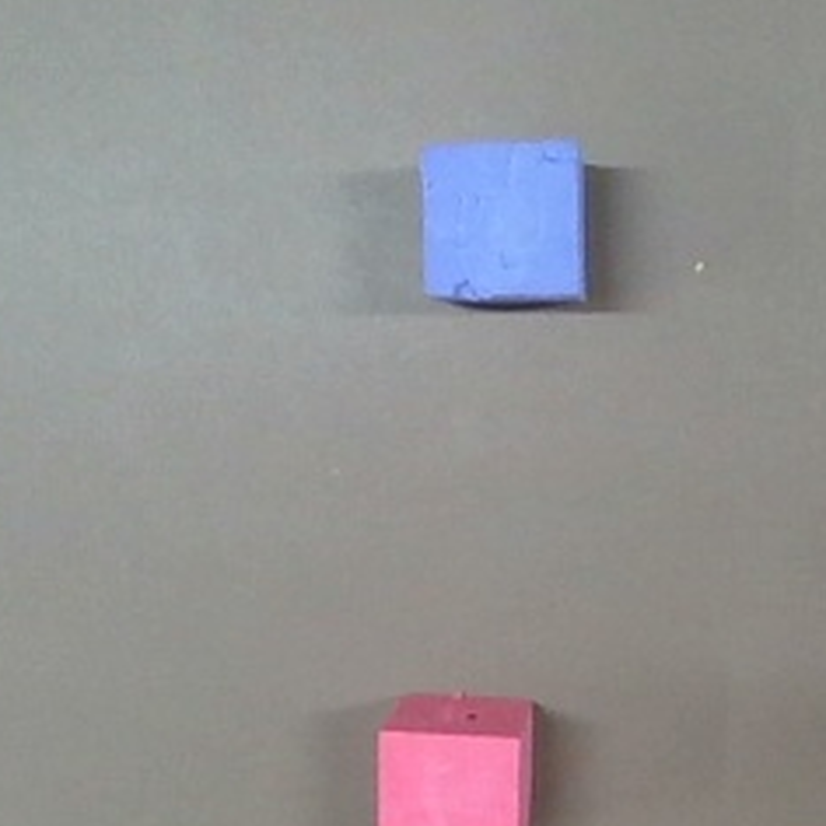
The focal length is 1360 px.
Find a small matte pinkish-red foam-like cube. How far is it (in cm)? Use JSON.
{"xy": [449, 750], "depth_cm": 56.9}
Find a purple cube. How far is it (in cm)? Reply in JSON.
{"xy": [505, 201], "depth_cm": 53.1}
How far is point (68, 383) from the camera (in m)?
0.607
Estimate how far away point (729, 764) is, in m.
0.623
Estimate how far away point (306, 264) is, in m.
0.593
